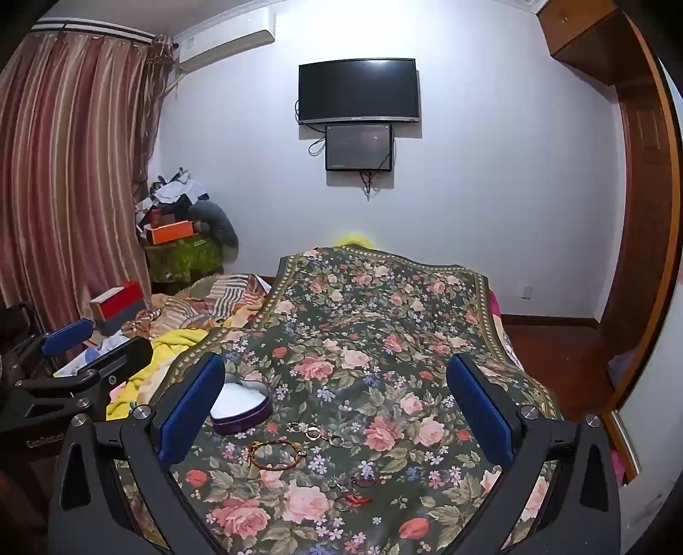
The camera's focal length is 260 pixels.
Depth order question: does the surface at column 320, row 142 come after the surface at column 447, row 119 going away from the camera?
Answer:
yes
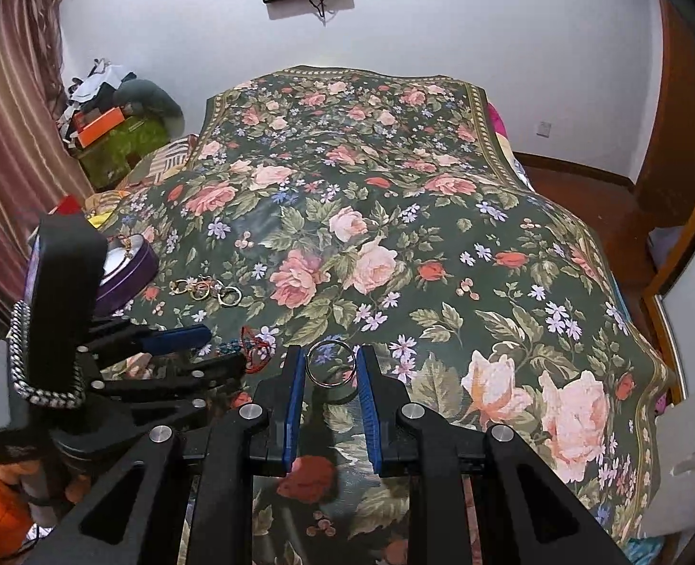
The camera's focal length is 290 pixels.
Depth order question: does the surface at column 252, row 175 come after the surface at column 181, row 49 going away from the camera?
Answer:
no
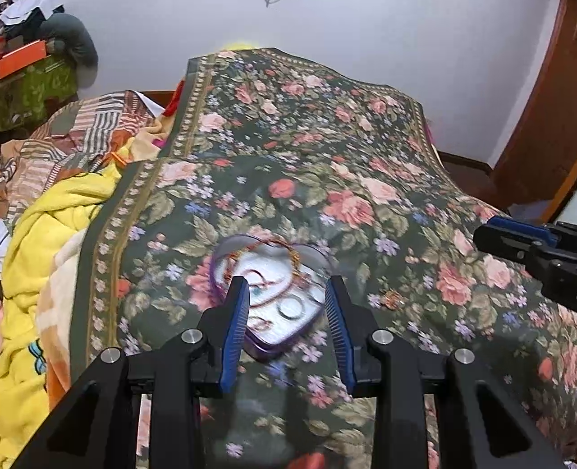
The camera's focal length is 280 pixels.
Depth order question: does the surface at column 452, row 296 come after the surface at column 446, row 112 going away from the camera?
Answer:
no
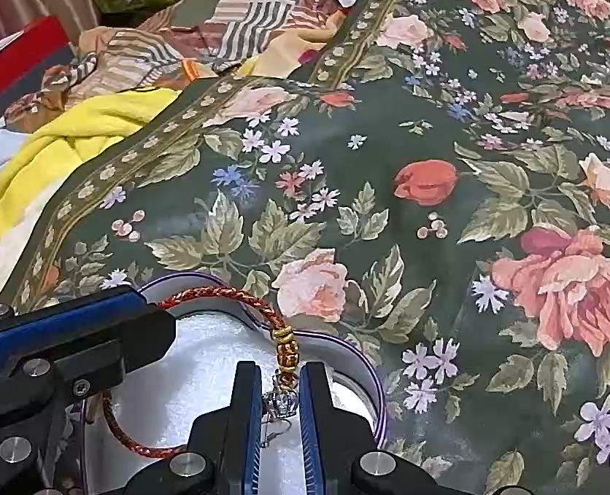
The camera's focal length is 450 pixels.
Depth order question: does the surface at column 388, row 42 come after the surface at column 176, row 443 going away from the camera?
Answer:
yes
